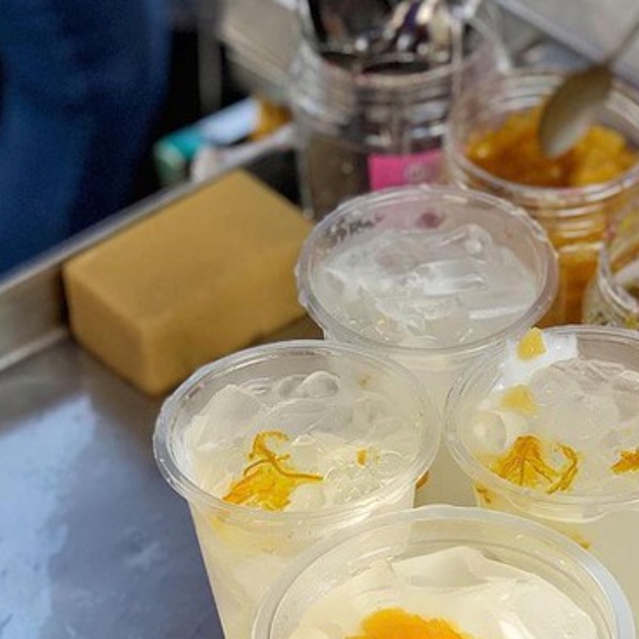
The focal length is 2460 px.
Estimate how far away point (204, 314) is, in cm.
82.1
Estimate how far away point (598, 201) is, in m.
0.787
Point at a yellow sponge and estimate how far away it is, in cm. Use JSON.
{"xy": [188, 282], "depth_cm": 82.8}
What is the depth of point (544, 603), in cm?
63.5
